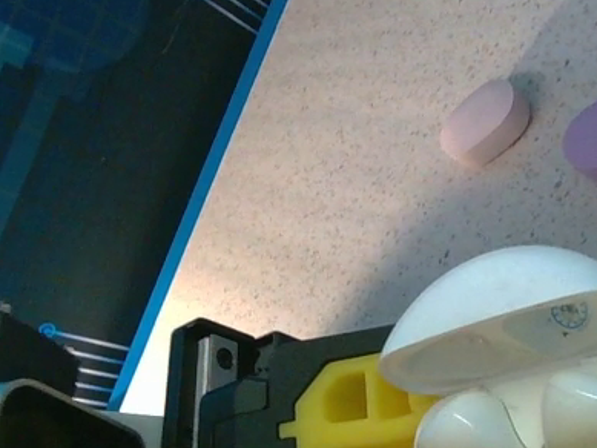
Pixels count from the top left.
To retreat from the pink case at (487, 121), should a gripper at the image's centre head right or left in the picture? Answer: left
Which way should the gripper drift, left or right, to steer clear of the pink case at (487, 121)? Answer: left
